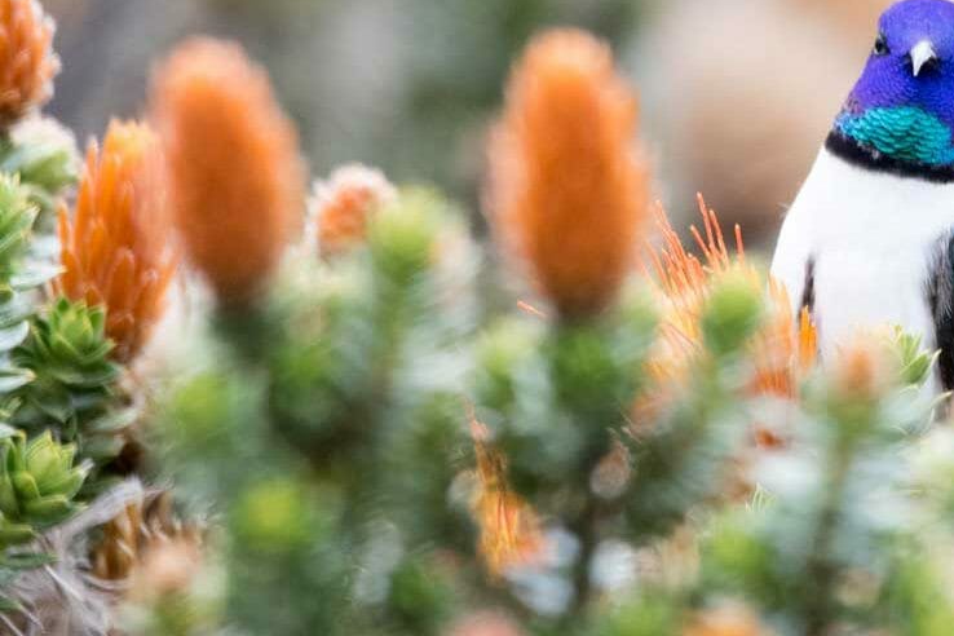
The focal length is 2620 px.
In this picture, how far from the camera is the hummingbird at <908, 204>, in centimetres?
Seen from the camera, the hummingbird at <908, 204> lies at a depth of 39.3 cm.

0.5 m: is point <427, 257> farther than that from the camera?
No

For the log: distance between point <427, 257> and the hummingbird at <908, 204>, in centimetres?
The 3D distance between point <427, 257> and the hummingbird at <908, 204> comes to 10.1 cm.

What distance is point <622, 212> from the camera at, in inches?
The distance between the lens and point <622, 212> is 12.2 in.

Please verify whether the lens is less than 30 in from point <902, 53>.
Yes

